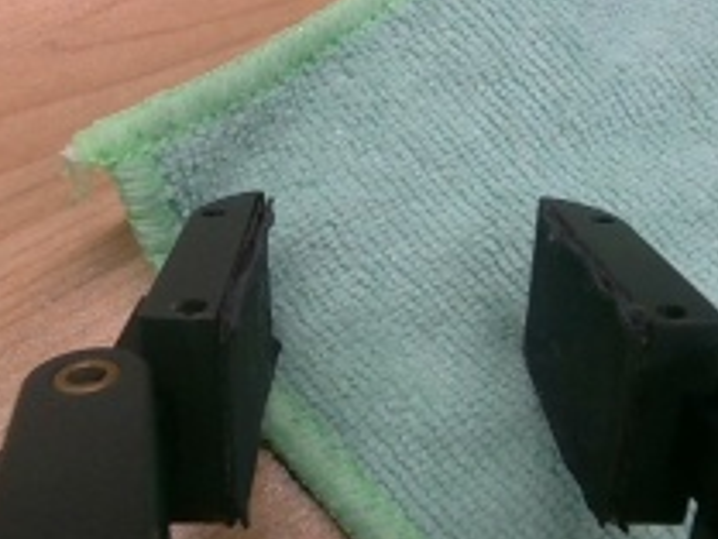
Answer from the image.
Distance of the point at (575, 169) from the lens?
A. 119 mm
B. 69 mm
A

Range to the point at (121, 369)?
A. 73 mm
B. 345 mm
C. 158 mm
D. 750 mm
A

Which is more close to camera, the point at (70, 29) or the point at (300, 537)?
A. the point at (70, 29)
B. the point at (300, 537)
B

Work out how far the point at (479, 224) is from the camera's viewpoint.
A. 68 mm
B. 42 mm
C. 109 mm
C

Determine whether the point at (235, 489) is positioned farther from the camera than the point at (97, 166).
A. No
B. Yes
A

